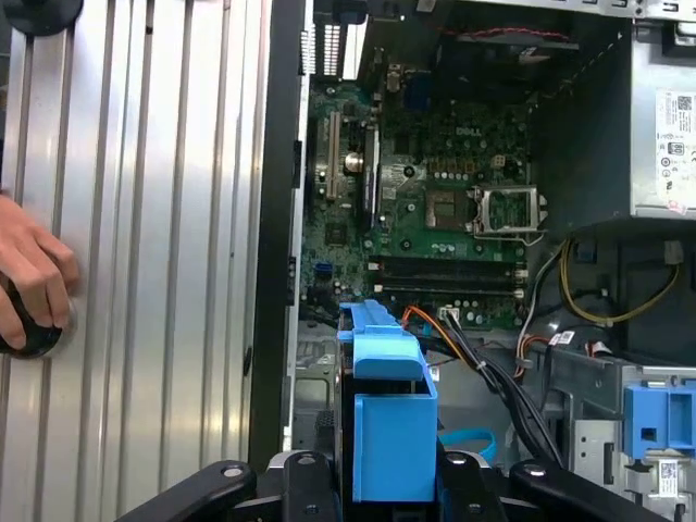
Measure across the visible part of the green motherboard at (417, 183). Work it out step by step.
Real size ≈ 19.6 cm
Endpoints: (411, 301), (422, 111)
Apparent size = √((422 − 411)² + (301 − 111)²) = 190 px
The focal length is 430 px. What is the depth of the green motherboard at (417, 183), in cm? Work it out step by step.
Distance = focal length × real size ÷ apparent size = 430 × 19.6 ÷ 190 = 44.4 cm
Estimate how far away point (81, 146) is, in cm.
44.4
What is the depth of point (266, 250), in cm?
27.0
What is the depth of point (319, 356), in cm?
44.0
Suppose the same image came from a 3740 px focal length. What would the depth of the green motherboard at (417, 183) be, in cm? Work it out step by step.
Distance = focal length × real size ÷ apparent size = 3740 × 19.6 ÷ 190 = 385.8 cm
